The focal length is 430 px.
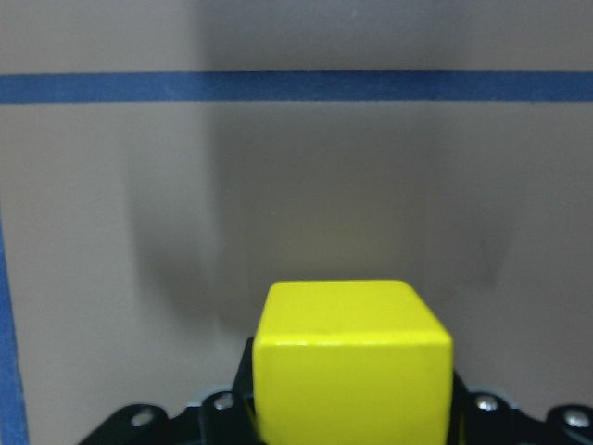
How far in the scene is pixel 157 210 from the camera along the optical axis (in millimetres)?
158

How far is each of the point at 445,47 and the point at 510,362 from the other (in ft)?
0.40

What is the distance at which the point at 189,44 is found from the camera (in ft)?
0.48

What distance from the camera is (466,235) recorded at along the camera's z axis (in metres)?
0.16

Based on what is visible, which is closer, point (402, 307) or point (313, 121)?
point (402, 307)

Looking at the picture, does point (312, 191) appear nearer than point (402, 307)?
No

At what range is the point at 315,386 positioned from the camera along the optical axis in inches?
4.36

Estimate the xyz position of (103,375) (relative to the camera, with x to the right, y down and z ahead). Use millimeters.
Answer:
(-80, 62, 173)

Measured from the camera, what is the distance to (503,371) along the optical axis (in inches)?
6.81

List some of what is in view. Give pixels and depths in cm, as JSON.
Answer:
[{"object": "yellow block", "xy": [352, 362], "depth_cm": 11.0}]

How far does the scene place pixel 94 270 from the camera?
16.3cm

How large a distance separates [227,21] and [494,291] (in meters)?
0.14

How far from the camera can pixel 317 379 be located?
11.1cm

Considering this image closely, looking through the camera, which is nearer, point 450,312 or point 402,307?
point 402,307

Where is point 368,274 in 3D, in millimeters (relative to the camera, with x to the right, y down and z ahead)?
(24, 20, 164)

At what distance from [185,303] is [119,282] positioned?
2.6cm

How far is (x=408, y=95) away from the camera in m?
0.15

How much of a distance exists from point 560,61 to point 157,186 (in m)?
0.15
